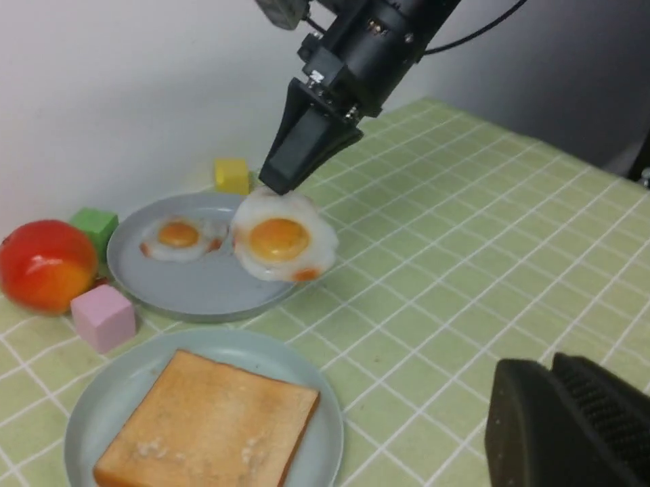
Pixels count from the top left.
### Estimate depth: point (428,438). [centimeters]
~46.9 centimeters

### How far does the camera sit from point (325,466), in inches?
~16.7 inches

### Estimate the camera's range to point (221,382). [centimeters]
~43.2 centimeters

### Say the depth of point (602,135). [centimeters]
~152.6 centimeters

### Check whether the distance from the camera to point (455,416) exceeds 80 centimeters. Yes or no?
No

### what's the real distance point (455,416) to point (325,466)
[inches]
~4.9 inches

